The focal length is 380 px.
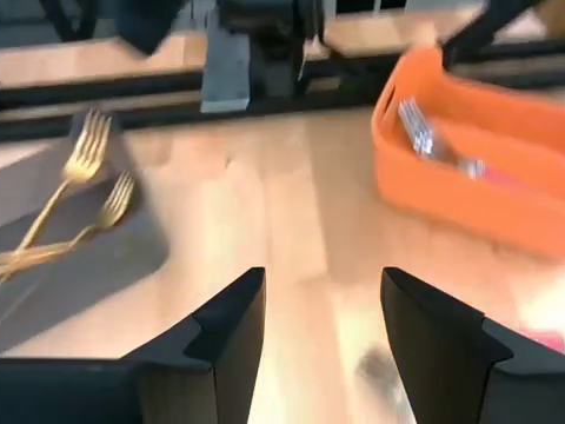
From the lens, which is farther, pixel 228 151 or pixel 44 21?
pixel 44 21

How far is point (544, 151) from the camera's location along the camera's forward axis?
0.37 m

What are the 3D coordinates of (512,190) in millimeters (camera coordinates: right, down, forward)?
(157, -15, 256)

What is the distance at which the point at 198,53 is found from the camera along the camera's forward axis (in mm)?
485

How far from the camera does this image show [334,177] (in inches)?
14.45

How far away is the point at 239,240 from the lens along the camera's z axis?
33.4cm

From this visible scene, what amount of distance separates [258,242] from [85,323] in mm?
152

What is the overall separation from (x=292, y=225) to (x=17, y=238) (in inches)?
9.95

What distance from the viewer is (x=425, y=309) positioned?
0.254ft

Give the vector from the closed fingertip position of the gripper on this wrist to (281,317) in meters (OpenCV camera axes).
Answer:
(-0.012, 0.062, 0.186)

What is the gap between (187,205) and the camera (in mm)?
358

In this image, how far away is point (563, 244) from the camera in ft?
0.91

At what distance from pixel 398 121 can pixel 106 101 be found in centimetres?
32.5

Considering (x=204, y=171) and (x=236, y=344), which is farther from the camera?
(x=204, y=171)

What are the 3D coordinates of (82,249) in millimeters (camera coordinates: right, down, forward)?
(-137, 26, 262)

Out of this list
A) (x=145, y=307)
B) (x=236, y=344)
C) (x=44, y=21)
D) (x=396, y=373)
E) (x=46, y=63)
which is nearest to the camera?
(x=236, y=344)

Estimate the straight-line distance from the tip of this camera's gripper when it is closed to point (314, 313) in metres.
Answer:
0.20

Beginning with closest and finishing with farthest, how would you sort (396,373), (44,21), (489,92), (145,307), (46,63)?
(396,373) < (145,307) < (489,92) < (46,63) < (44,21)

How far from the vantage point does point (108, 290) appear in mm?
308

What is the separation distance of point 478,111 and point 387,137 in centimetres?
9.2

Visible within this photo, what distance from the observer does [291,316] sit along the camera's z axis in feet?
0.97

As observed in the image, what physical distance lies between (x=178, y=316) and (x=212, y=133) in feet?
0.65

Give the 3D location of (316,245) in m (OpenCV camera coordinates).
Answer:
(0.029, 0.029, 0.328)

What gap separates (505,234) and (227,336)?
30.4cm

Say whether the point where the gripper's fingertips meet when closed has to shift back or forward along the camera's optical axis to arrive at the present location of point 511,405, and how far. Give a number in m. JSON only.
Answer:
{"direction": "back", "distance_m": 0.056}

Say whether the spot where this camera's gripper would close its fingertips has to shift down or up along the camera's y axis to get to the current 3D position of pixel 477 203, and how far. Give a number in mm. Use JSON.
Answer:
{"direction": "up", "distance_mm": 27}

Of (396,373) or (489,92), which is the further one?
(489,92)
